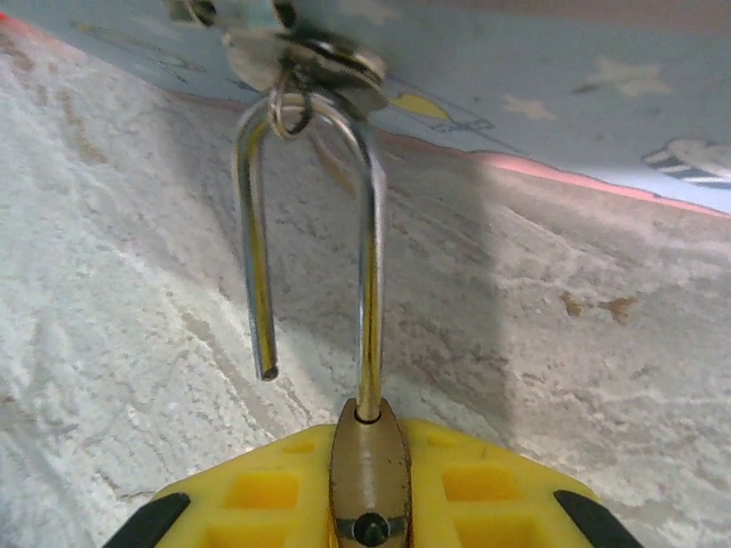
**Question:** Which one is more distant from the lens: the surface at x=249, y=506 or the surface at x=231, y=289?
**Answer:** Of the surface at x=249, y=506 and the surface at x=231, y=289, the more distant from the viewpoint is the surface at x=231, y=289.

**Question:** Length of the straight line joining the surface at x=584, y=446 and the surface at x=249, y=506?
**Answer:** The estimated distance from the surface at x=249, y=506 to the surface at x=584, y=446 is 59 millimetres.

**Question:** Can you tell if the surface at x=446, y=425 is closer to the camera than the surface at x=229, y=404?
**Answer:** yes

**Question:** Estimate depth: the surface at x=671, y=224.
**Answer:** The distance from the camera to the surface at x=671, y=224 is 75 millimetres.

